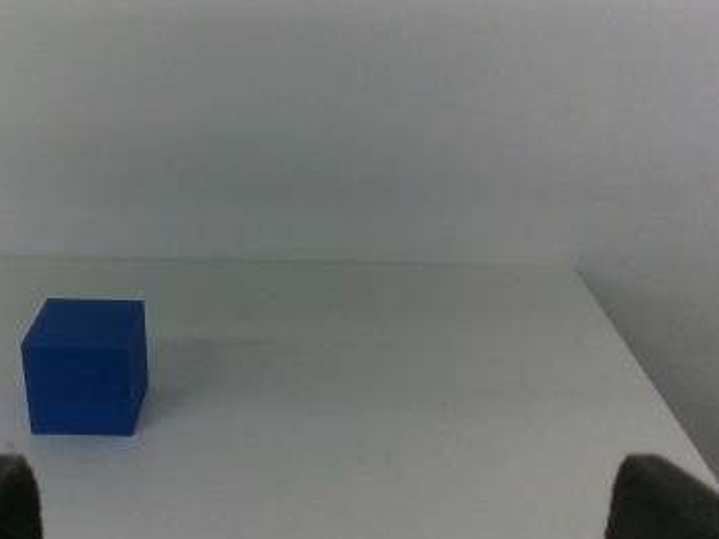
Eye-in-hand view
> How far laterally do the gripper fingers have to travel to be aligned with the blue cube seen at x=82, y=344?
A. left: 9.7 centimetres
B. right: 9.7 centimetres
A. left: 9.7 centimetres
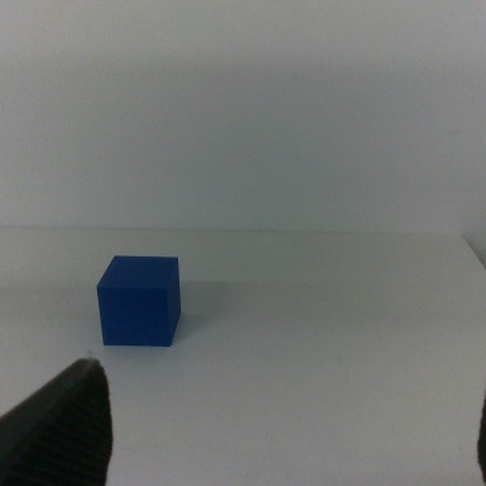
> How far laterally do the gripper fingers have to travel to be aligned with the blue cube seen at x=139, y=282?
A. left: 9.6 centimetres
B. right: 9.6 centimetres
A. left: 9.6 centimetres
